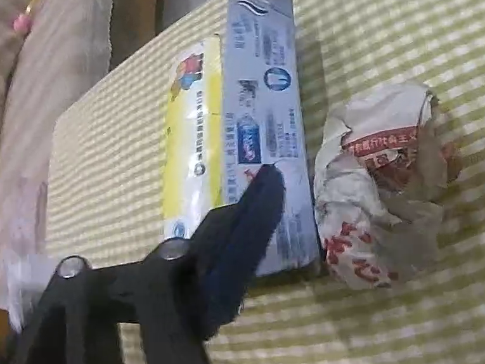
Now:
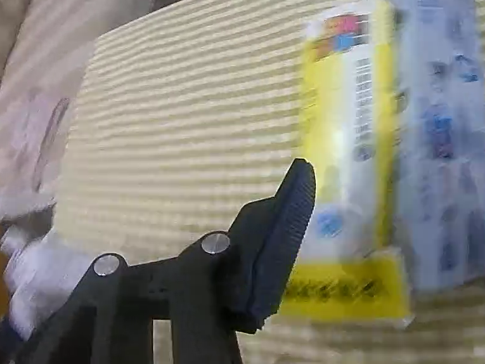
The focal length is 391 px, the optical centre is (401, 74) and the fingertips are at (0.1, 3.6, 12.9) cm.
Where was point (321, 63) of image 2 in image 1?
[174, 102]
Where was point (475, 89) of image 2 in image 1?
[286, 95]
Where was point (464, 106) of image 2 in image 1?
[272, 113]
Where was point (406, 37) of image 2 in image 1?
[225, 64]
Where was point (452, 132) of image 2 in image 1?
[260, 138]
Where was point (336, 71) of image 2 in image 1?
[183, 107]
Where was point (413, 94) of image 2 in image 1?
[225, 112]
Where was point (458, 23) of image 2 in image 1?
[272, 39]
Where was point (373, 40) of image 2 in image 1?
[205, 74]
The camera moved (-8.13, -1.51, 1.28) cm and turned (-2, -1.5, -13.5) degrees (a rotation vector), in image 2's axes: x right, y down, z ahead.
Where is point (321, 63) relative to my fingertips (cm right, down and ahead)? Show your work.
Match in image 1: (174, 102)
Lens distortion: too large to triangulate
Depth ≈ 17.5 cm
Right of the camera = (x − centre x) × depth / focal length = (321 − 401) × 17.5 / 391 = -3.6 cm
Down from the camera = (y − centre y) × depth / focal length = (63 − 74) × 17.5 / 391 = -0.5 cm
Offset = (right, down, depth) − fingertips = (-3.6, -0.5, 17.5) − (0.1, 3.6, 12.9) = (-3.7, -4.1, 4.6) cm
Between the fingers? no
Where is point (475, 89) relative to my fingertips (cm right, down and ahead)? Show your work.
Match in image 1: (286, 95)
Lens distortion: small
Corrected for the turn = (286, 95) rotated by (2, 1.5, 13.5) degrees = (297, 55)
Disparity in x = 297 − 475 = -178 px
Pixels from centre = 297 − 401 = -104 px
Depth = (focal length × move right − pixels from centre × move ahead) / disparity = (391 × (-8.13) − (-104) × 1.28) / (-178) = (-3178.83 − (-133.12)) / (-178) = -3045.71 / (-178) = 17.1 cm
Right of the camera = (x − centre x) × depth / focal length = (475 − 401) × 17.1 / 391 = 3.2 cm
Down from the camera = (y − centre y) × depth / focal length = (89 − 74) × 17.1 / 391 = 0.7 cm
Offset = (right, down, depth) − fingertips = (3.2, 0.7, 17.1) − (0.1, 3.6, 12.9) = (3.1, -2.9, 4.2) cm
Between the fingers? no
